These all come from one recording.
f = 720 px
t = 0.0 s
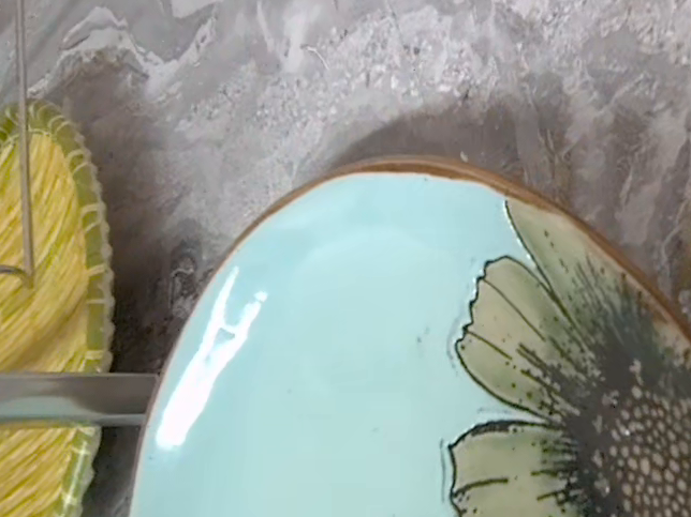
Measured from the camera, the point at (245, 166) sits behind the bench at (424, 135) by 5.9cm.
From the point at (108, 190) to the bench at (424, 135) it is 16.3cm.
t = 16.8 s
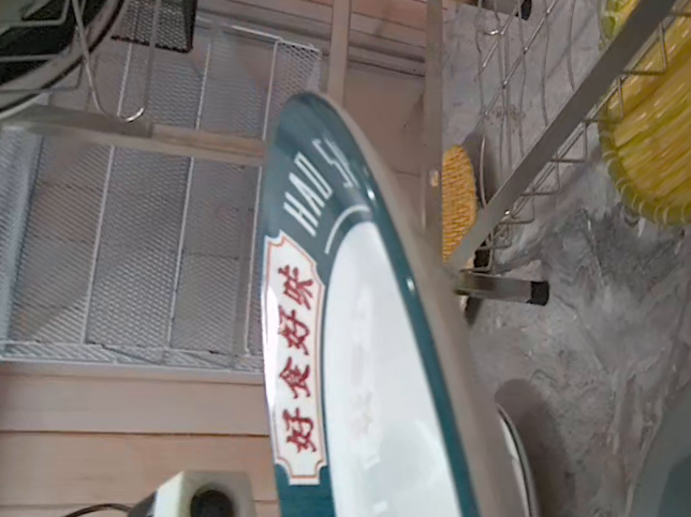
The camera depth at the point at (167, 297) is 76.7cm.
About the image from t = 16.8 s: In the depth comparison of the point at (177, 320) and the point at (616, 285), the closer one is the point at (616, 285).
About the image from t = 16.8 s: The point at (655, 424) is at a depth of 32.6cm.
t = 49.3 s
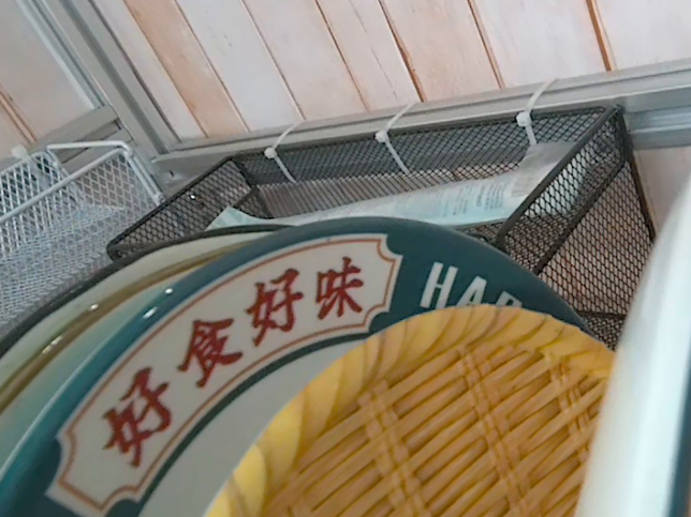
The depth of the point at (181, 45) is 61.1cm.
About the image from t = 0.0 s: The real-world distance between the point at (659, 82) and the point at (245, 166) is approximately 14.1cm.
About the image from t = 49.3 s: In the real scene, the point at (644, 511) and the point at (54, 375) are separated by 12.3cm, point to point.
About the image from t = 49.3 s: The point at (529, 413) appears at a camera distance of 18.3cm.
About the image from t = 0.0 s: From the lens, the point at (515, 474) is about 14.3cm away.
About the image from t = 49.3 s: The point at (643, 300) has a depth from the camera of 7.0cm.
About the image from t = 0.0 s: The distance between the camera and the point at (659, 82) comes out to 13.3cm.
